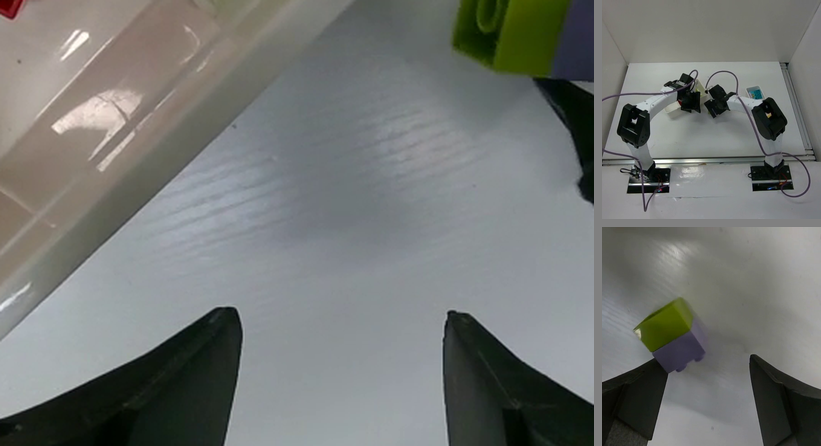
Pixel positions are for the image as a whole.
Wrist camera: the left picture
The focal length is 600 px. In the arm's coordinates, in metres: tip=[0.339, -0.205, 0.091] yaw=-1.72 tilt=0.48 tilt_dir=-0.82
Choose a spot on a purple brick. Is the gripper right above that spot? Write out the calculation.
Purple brick: at (589, 25)
Spot straight below the gripper: (273, 201)
Gap right in the image ≈ 0.093 m
Gap up in the image ≈ 0.061 m
Image right, in the arm's axes = (cos(yaw), sin(yaw)) = (cos(-1.72), sin(-1.72)) = (-0.149, -0.989)
Image up, in the arm's axes = (-sin(yaw), cos(yaw)) = (0.989, -0.149)
Move = gap right × image right + gap up × image up = 0.093 × (-0.149, -0.989) + 0.061 × (0.989, -0.149) = (0.046, -0.101) m
Target = tip + move = (0.339, -0.205) + (0.046, -0.101) = (0.385, -0.306) m
Length of the move = √(0.046² + (-0.101)²) = 0.111 m
Lined up (within 0.02 m)? 0.111 ≥ 0.02, so no
